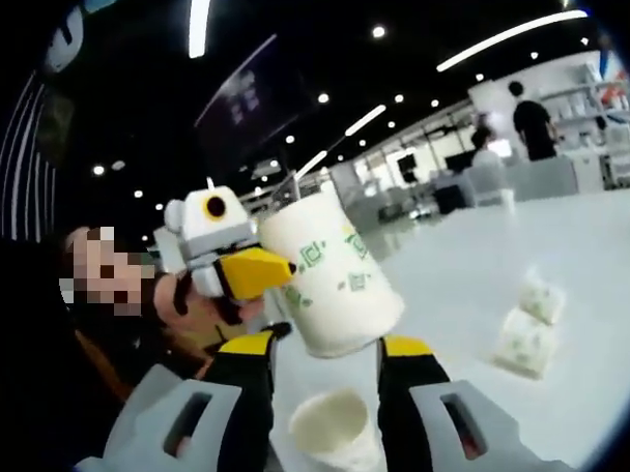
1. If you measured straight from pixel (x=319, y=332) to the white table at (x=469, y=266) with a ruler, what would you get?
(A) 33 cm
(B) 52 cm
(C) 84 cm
(B) 52 cm
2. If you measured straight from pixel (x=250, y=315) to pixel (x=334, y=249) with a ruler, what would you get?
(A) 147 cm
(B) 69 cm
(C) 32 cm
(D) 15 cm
(D) 15 cm
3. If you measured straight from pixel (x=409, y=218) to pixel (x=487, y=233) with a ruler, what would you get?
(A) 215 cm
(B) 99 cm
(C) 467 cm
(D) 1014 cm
(C) 467 cm
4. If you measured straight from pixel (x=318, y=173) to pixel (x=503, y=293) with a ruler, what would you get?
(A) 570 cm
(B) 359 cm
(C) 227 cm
(A) 570 cm
